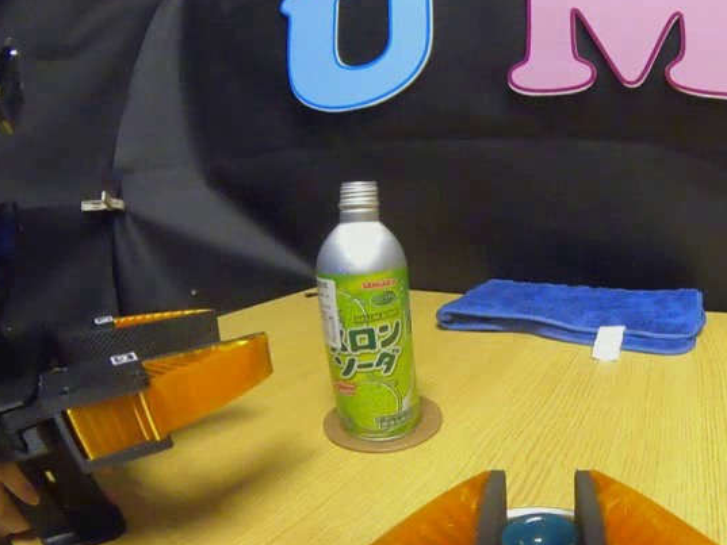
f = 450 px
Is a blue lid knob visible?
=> Yes.
